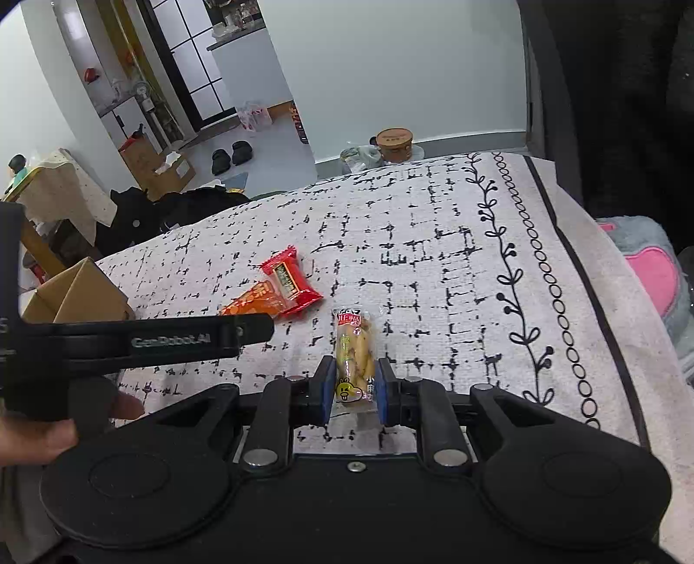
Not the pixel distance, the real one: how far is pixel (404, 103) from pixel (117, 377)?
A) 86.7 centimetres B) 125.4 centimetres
B)
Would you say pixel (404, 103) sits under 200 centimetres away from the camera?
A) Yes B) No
A)
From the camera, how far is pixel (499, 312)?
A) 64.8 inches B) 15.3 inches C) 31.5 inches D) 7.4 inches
D)
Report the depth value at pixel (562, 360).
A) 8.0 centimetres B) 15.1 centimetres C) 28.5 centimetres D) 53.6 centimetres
B)
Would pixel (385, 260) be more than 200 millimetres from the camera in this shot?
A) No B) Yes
B)
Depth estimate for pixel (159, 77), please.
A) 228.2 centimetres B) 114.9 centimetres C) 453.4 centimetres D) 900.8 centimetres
A)
